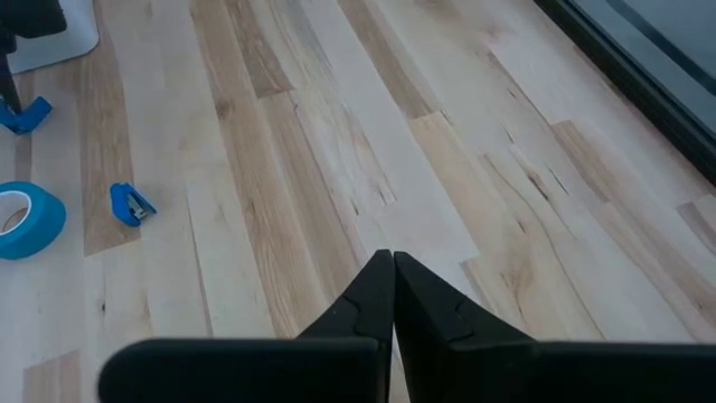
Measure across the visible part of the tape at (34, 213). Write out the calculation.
Real span: about 5.8 cm
Opposite edges: (33, 185), (33, 254)
Span in the image = 254 - 185 = 69 px
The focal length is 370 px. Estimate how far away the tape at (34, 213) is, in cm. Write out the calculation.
Depth = focal length * real span / span in the image = 370 * 5.8 / 69 = 31.1 cm
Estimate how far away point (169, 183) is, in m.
0.34
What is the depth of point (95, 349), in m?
0.27
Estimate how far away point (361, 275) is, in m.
0.09
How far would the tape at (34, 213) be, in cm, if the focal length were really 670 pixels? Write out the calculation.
Depth = focal length * real span / span in the image = 670 * 5.8 / 69 = 56.3 cm
